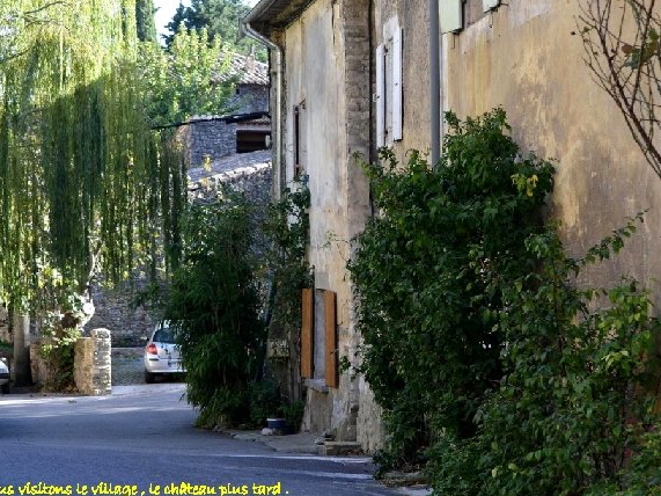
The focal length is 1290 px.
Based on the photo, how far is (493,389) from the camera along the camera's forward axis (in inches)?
383

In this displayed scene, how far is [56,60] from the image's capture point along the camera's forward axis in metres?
26.0

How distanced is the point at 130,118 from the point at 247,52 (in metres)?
41.8

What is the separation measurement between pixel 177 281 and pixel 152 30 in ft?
145

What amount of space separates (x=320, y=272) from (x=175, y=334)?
3.18m

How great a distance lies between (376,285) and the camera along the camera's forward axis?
405 inches

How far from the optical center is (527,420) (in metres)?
8.33

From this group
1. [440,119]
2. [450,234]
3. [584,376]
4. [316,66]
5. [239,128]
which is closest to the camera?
[584,376]

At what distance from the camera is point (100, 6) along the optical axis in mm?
27403

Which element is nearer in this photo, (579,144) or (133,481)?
(579,144)

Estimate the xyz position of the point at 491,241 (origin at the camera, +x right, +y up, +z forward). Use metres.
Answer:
(1.14, 0.05, 9.14)

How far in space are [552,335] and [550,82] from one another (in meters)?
2.07

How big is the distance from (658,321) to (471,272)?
2.34 meters

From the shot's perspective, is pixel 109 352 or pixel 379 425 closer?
pixel 379 425

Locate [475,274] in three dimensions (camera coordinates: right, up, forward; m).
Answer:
(1.04, -0.19, 9.29)

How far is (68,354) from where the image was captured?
3091cm

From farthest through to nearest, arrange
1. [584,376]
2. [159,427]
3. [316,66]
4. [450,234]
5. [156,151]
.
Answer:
[156,151] → [159,427] → [316,66] → [450,234] → [584,376]

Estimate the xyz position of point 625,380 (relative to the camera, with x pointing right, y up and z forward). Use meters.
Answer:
(1.76, -0.79, 7.65)

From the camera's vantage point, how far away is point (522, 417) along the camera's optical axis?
8412 mm

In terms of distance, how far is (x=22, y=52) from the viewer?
2582cm

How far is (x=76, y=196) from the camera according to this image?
26.0m

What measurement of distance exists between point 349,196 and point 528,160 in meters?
6.29

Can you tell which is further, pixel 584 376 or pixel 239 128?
pixel 239 128
